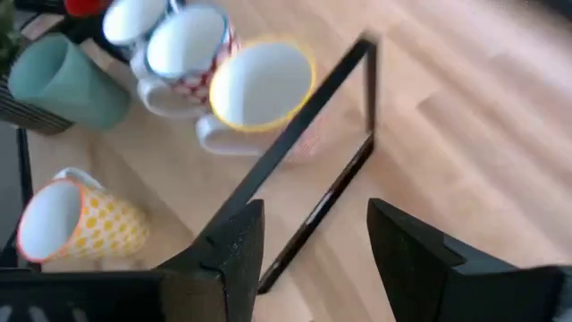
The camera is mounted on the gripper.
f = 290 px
Which way, right or left in the camera view, would the yellow-dotted mug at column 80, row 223 need to slide to close the horizontal gap with the white handle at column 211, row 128?
right
In normalised coordinates running from -1 at the right edge to +1 at the left edge, is the yellow-dotted mug's horizontal coordinate negative or positive?
positive
